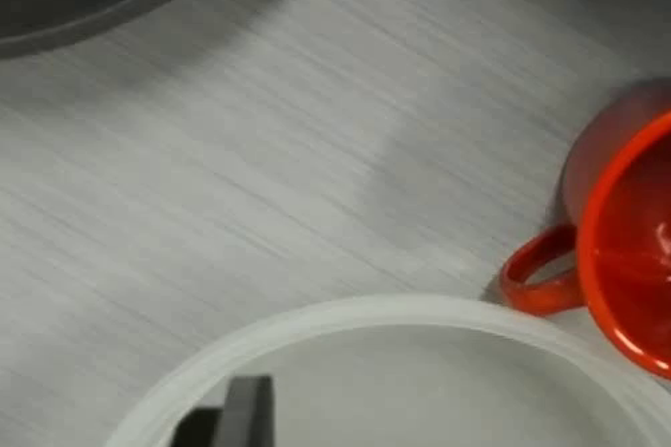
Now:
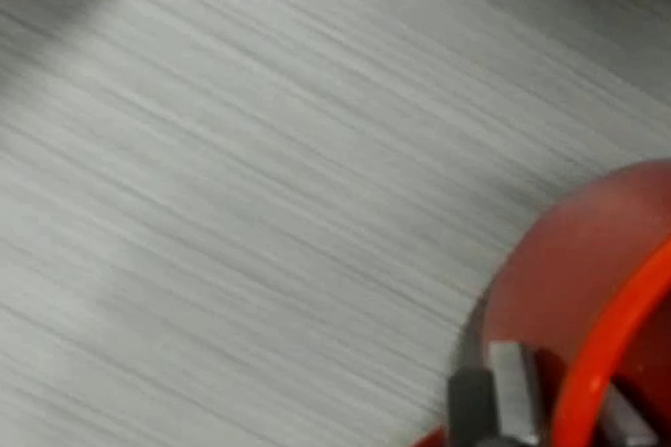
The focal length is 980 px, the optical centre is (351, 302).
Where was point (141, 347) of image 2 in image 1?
[301, 204]
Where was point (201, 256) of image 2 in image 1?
[340, 150]
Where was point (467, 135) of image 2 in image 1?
[509, 82]
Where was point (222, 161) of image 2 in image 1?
[356, 92]
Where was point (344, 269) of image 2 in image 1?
[427, 162]
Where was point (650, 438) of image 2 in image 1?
on the gripper
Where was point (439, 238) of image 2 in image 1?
[487, 146]
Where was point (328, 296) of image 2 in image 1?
[417, 178]
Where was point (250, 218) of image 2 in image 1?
[371, 128]
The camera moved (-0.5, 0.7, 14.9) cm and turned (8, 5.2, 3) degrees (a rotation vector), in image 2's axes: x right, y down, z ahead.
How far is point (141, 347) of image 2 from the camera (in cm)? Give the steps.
In image 1: (301, 204)
Lens distortion: small
Corrected for the turn = (301, 204) rotated by (-8, -5.2, -3) degrees = (210, 346)
Parallax in x = 210 − 141 = 69 px
Pixels from centre = 210 − 351 = -141 px
Depth = (focal length × move right − pixels from centre × move ahead) / parallax = (980 × (-0.5) − (-141) × 14.9) / 69 = (-490 − (-2100.9)) / 69 = 1610.9 / 69 = 23.3 cm
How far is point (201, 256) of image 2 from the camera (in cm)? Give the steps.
In image 1: (340, 150)
Lens distortion: small
Corrected for the turn = (340, 150) rotated by (-8, -5.2, -3) degrees = (247, 291)
Parallax in x = 247 − 201 = 46 px
Pixels from centre = 247 − 351 = -104 px
Depth = (focal length × move right − pixels from centre × move ahead) / parallax = (980 × (-0.5) − (-104) × 14.9) / 46 = (-490 − (-1549.6)) / 46 = 1059.6 / 46 = 23.0 cm
